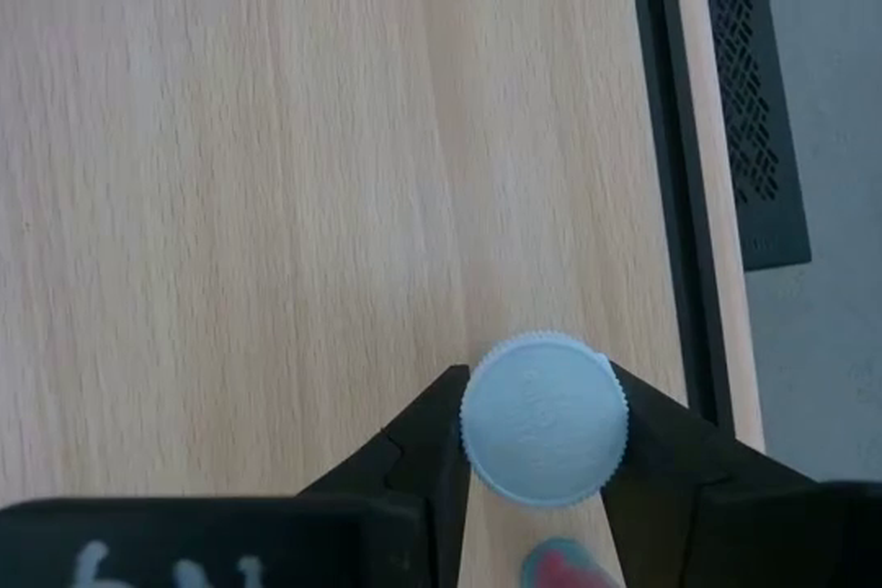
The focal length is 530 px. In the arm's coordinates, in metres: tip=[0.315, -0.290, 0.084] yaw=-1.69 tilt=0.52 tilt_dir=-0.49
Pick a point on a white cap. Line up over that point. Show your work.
White cap: pixel (543, 400)
Where the gripper would land: (522, 386)
Error right in the picture ≈ -0.005 m (measured parallel to the ground, though from here the point appears right of the landing spot)
Error up in the picture ≈ -0.002 m
Picture right, in the arm's axes = (cos(yaw), sin(yaw)) = (cos(-1.69), sin(-1.69)) = (-0.119, -0.993)
Picture up, in the arm's axes = (-sin(yaw), cos(yaw)) = (0.993, -0.119)
Move = error right · picture right + error up · picture up = -0.005 · (-0.119, -0.993) + (-0.002) · (0.993, -0.119) = (-0.001, 0.005) m
Target = tip + move = (0.315, -0.290) + (-0.001, 0.005) = (0.314, -0.285) m
Distance to move = √((-0.001)² + 0.005²) = 0.005 m
Lined up before moving (within 0.02 m)? 0.005 < 0.02, so yes
